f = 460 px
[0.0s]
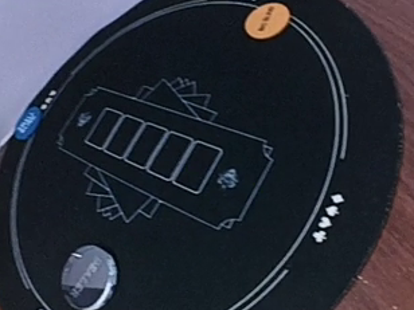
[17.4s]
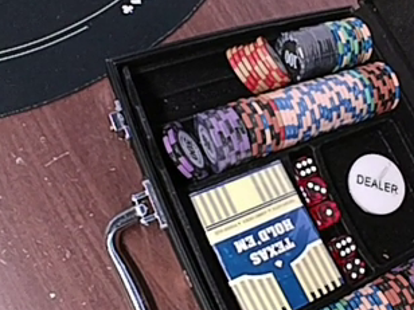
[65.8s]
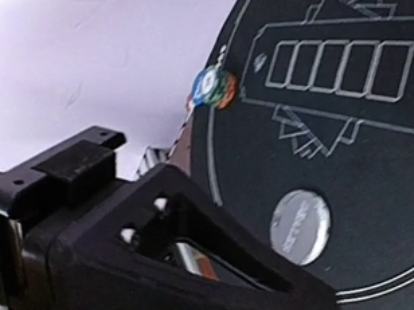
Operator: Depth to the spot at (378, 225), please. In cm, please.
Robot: 30.0
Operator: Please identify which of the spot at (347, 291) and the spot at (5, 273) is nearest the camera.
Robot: spot at (5, 273)
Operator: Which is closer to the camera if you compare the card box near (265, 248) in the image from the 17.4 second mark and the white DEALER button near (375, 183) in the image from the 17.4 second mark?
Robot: card box
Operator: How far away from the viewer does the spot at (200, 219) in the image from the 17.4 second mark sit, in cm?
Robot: 27.2
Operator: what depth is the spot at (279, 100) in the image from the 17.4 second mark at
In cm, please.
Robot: 29.0
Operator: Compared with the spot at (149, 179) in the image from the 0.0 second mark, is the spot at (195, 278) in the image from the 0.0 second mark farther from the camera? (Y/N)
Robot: N
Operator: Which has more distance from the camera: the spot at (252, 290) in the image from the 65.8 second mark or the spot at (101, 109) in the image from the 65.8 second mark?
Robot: spot at (101, 109) in the image from the 65.8 second mark
